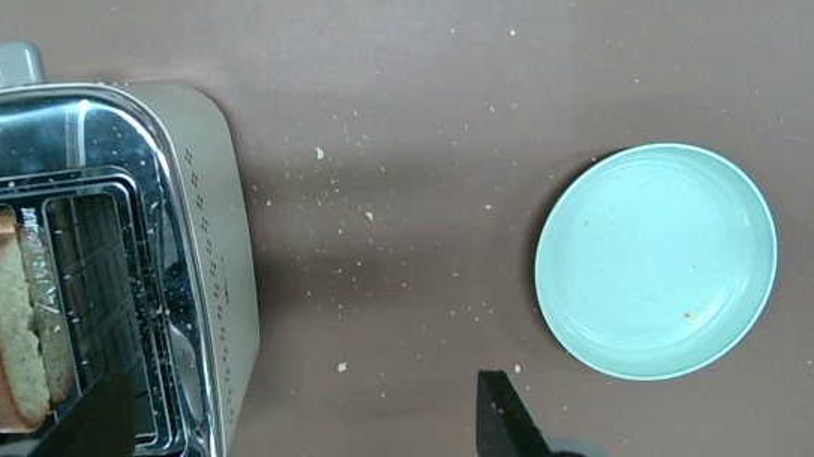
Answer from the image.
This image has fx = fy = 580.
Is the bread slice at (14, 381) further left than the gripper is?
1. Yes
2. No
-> 1.
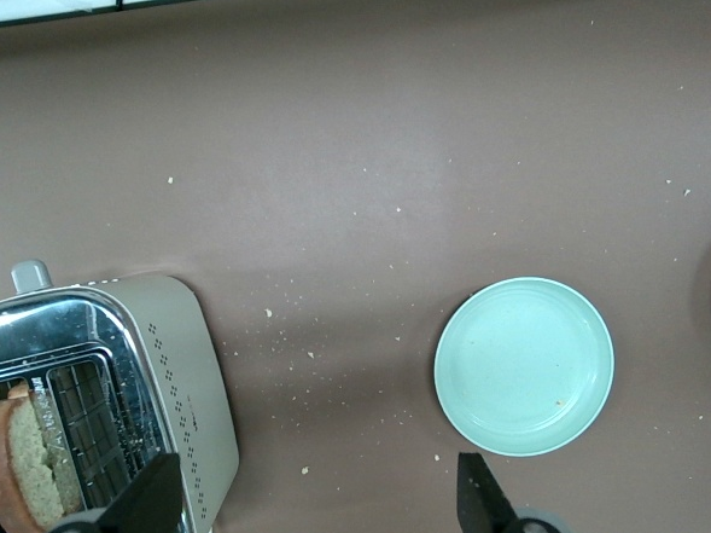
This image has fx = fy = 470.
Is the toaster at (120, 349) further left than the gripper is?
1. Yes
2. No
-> 1.
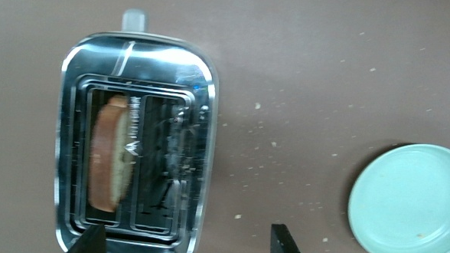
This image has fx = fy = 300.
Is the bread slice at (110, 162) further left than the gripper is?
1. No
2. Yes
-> 2.
